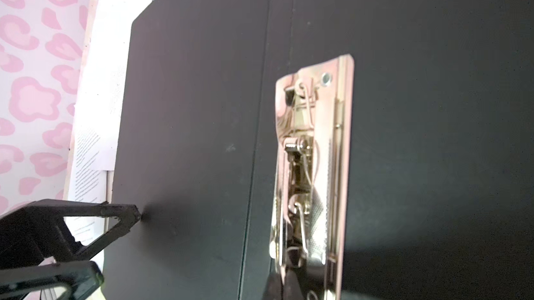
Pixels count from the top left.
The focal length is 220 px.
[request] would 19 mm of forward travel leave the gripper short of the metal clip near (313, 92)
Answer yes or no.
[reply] Yes
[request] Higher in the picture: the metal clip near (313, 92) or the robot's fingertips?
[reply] The metal clip near (313, 92)
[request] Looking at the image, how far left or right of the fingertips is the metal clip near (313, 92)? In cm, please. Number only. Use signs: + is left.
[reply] -1.6
